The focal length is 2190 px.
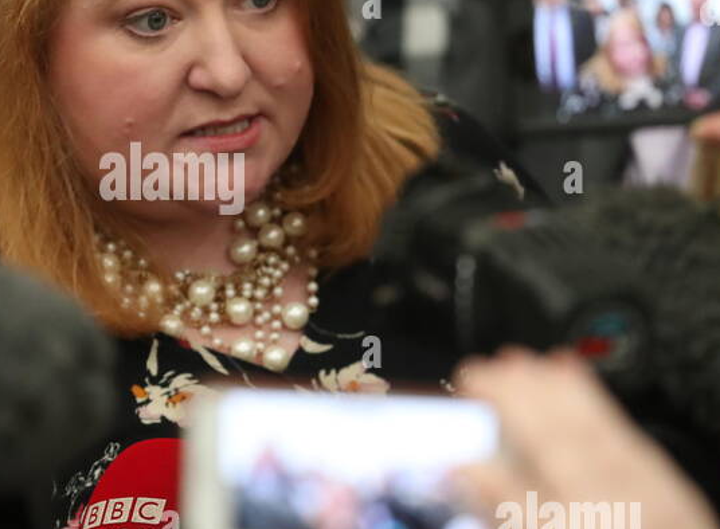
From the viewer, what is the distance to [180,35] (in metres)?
2.02

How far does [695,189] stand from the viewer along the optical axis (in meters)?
1.74

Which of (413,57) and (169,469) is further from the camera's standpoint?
(413,57)

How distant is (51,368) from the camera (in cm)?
110

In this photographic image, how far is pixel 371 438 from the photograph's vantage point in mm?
1213

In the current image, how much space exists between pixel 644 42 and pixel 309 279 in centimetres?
67

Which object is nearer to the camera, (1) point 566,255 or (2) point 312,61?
(1) point 566,255

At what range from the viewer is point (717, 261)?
1.28m

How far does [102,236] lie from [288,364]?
0.23 metres

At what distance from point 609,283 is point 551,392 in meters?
0.11

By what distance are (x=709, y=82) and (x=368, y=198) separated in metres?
0.67

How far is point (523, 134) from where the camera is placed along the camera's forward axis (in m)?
1.57

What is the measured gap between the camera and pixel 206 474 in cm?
118

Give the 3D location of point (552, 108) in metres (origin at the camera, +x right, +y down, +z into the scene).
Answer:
(0.13, -0.11, 1.55)

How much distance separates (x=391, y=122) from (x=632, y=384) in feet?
3.54

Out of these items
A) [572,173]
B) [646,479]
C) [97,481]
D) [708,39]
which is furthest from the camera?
[572,173]

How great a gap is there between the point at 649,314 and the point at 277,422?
0.22m

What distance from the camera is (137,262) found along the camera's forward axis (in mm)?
2105

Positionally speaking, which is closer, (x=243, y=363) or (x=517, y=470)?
(x=517, y=470)

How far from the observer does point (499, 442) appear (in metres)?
1.19

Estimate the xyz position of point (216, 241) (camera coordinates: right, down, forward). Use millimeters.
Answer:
(-140, -23, 2146)

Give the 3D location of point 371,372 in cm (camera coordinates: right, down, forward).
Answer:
(1, 10, 205)

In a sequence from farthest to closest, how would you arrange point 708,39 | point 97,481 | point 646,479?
1. point 97,481
2. point 708,39
3. point 646,479
